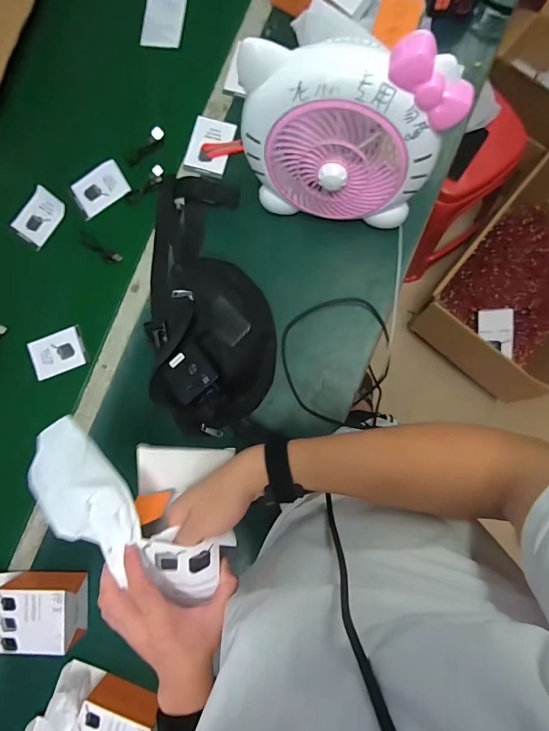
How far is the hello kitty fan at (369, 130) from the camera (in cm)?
50.0
